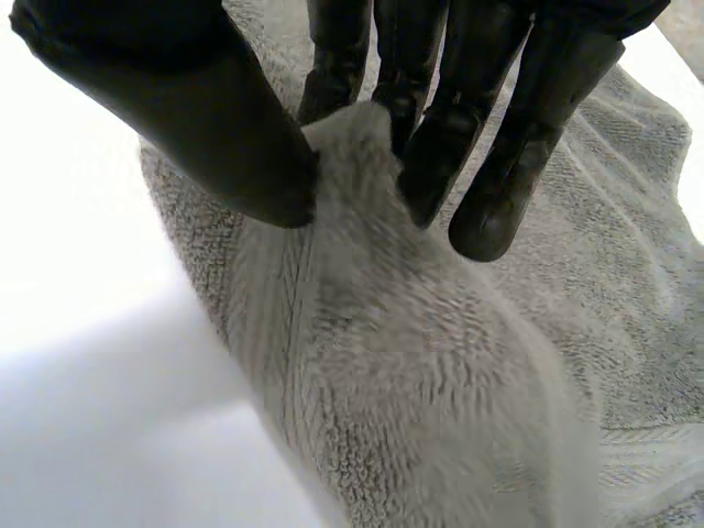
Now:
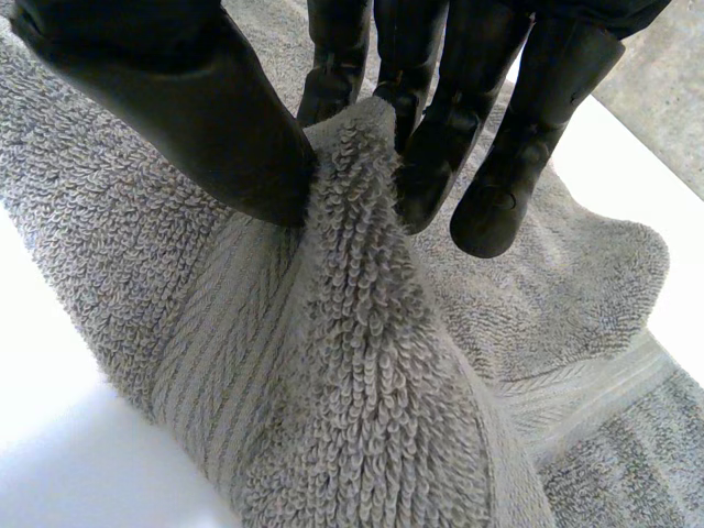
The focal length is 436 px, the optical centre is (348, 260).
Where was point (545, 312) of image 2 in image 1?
[649, 361]
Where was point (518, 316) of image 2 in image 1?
[625, 362]
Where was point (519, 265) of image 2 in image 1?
[629, 304]
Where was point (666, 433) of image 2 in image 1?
out of view
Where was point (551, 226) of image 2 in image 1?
[666, 264]
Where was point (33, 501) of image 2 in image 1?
[159, 454]
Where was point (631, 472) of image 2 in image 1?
out of view
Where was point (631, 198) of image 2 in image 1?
out of view
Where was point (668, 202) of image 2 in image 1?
out of view
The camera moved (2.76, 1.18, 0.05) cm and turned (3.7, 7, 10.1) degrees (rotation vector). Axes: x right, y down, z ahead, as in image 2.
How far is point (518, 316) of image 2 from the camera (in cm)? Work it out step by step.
Match in image 1: (625, 362)
Lens distortion: small
Without the rotation = (625, 362) rotated by (-3.7, -7, -10.1) degrees = (573, 341)
Parallax in x = 573 - 518 = 55 px
Pixels from centre = 573 - 348 = 225 px
Depth = (focal length · move right - pixels from centre · move ahead) / parallax = (436 · 2.76 - 225 · 0.05) / 55 = (1203.36 - 11.25) / 55 = 1192.11 / 55 = 21.7 cm
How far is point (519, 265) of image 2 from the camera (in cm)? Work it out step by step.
Match in image 1: (629, 304)
Lens distortion: small
Without the rotation = (629, 304) rotated by (-3.7, -7, -10.1) degrees = (566, 286)
Parallax in x = 566 - 519 = 47 px
Pixels from centre = 566 - 348 = 218 px
Depth = (focal length · move right - pixels from centre · move ahead) / parallax = (436 · 2.76 - 218 · 0.05) / 47 = (1203.36 - 10.9) / 47 = 1192.46 / 47 = 25.4 cm
